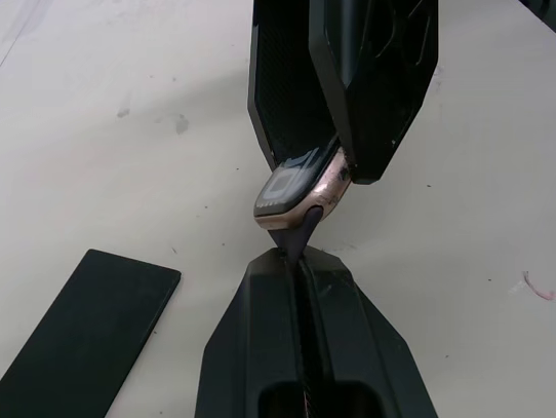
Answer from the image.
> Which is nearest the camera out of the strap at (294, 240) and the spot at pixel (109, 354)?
The strap at (294, 240)
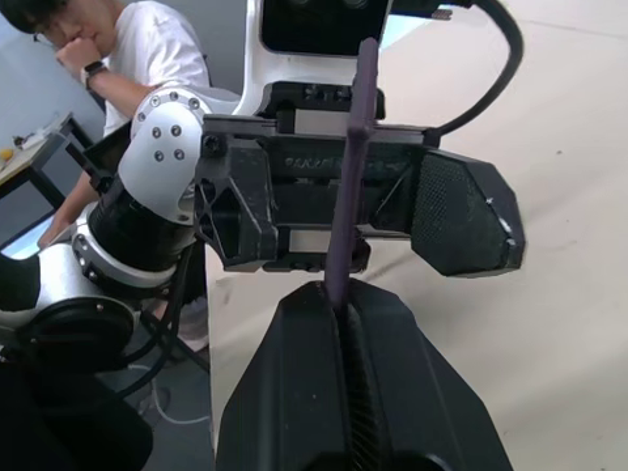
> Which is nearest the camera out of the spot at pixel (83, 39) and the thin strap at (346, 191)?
The thin strap at (346, 191)
